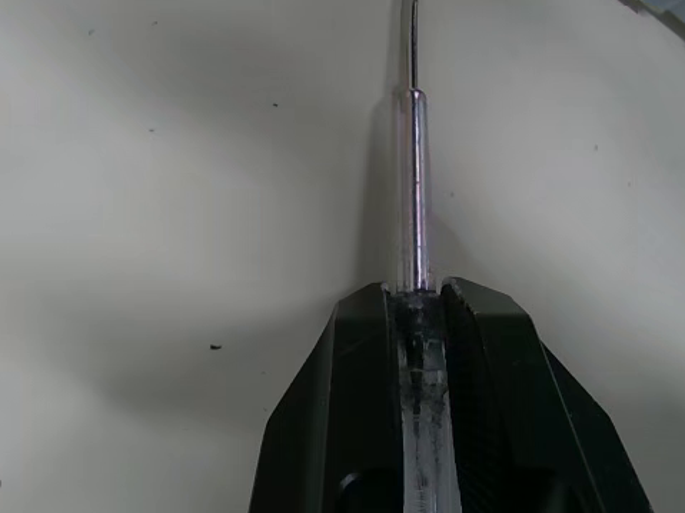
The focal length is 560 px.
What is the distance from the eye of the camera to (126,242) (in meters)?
0.10

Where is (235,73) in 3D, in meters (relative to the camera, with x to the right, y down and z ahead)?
(-0.020, -0.034, 0.105)

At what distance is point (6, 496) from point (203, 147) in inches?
2.66

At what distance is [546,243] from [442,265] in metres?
0.02

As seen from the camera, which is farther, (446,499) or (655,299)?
(655,299)

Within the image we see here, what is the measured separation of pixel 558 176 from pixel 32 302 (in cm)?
10.0

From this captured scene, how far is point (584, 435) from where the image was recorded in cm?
6.3

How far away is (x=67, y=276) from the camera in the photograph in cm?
9.8

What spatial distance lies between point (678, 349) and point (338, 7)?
0.318 ft

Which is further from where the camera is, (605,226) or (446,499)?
(605,226)

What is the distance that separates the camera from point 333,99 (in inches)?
4.18

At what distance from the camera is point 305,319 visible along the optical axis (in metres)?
0.10

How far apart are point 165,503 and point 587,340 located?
84 millimetres

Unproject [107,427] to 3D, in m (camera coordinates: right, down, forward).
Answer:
(-0.040, 0.029, 0.097)

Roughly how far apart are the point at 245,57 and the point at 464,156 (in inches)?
1.78

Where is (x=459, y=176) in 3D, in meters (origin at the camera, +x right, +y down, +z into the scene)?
(0.023, -0.015, 0.107)

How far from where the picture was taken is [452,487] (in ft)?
0.29

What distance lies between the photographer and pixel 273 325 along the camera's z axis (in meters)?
0.10

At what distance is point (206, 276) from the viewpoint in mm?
101

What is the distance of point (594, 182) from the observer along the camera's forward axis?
0.11 meters
